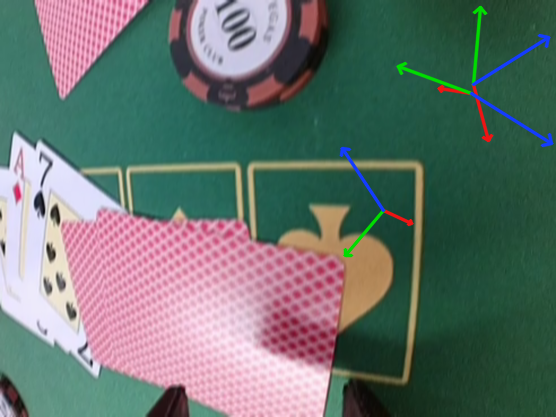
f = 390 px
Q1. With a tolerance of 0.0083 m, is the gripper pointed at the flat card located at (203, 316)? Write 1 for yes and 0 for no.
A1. 0

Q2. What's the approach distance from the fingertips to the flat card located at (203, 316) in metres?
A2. 0.027

